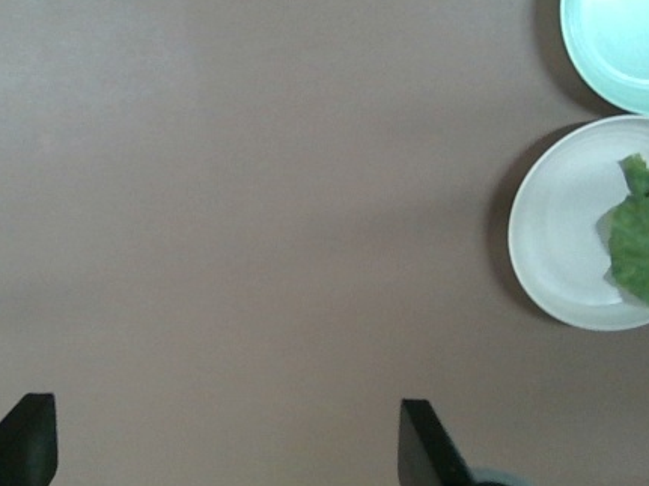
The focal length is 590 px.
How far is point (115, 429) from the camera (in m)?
0.60
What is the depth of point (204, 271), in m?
0.56
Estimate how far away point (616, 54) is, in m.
0.50
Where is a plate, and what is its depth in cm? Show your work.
Position in the image: (572, 185)
Opposite edges: (621, 116), (621, 328)
Size in pixels = 328 - 116 = 212 px
Physical size ≈ 19.8 cm
Depth = focal length * physical size / size in pixels = 590 * 19.8 / 212 = 55.1 cm
